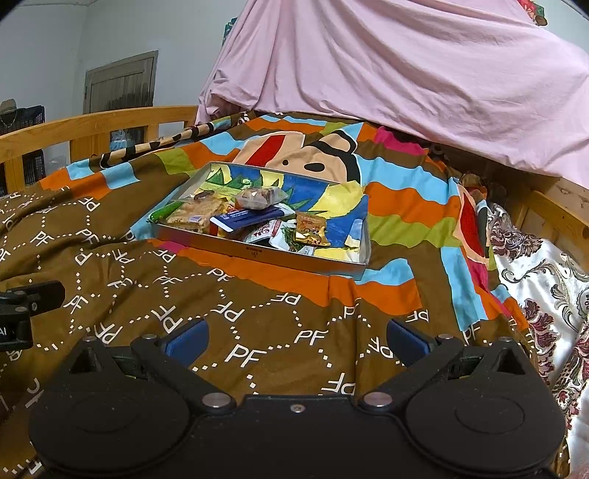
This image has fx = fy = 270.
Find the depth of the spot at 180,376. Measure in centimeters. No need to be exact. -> 6
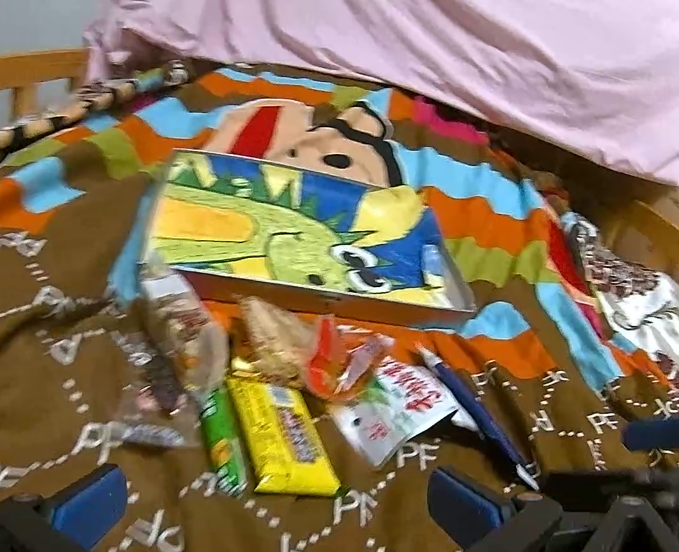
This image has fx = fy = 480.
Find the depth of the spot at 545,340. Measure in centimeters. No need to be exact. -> 49
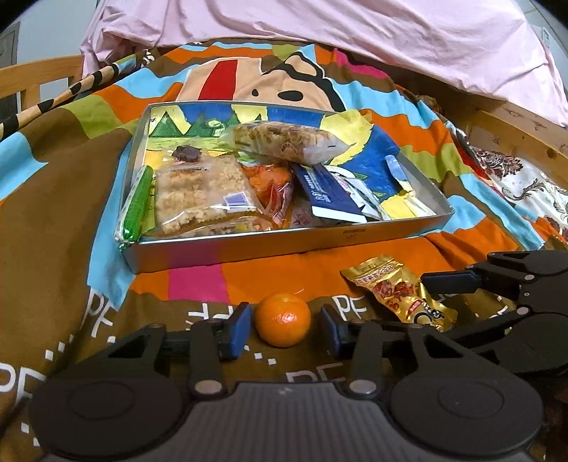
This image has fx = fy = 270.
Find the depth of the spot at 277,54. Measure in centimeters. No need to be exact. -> 44
